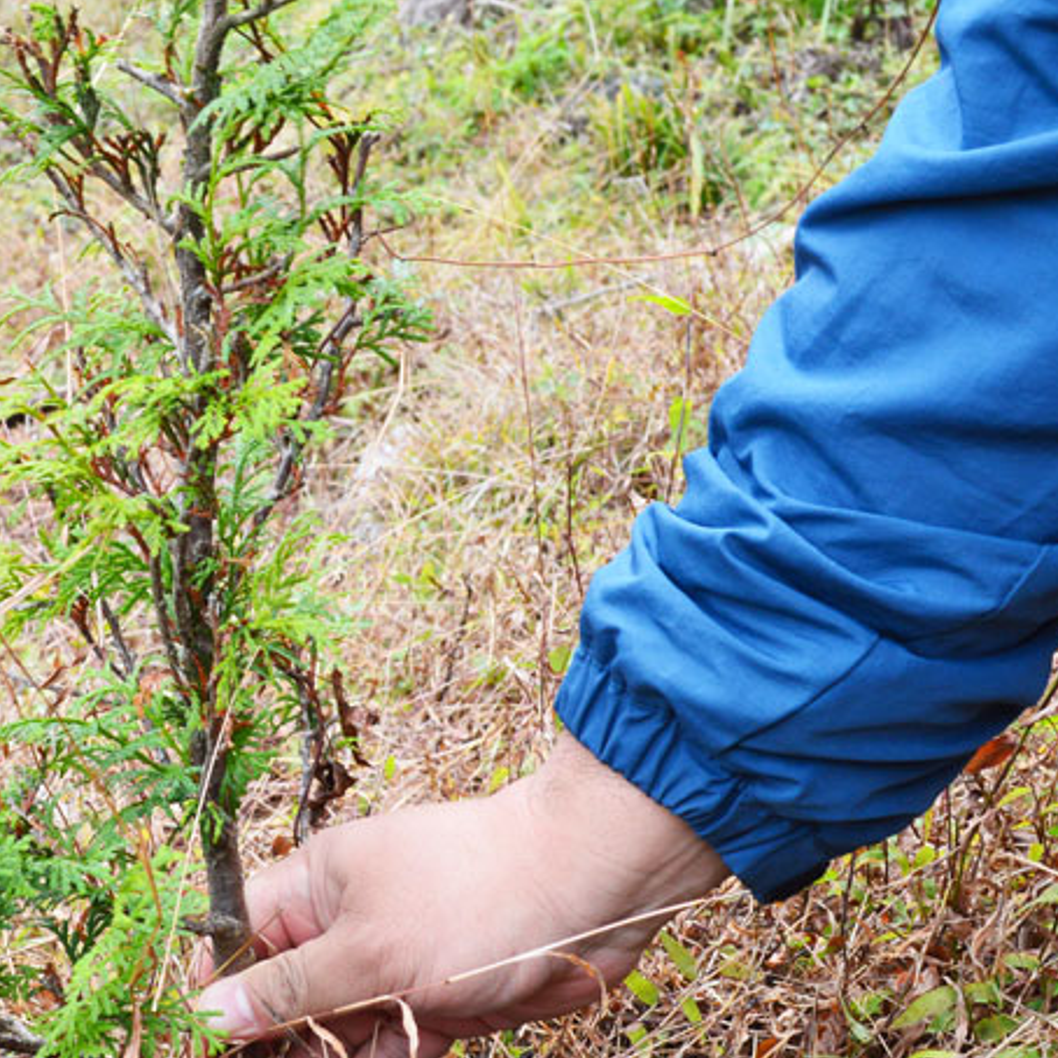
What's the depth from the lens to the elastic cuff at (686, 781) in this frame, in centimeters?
It's about 59.1 cm away.
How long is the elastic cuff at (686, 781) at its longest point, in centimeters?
It comes to about 8.9 cm.
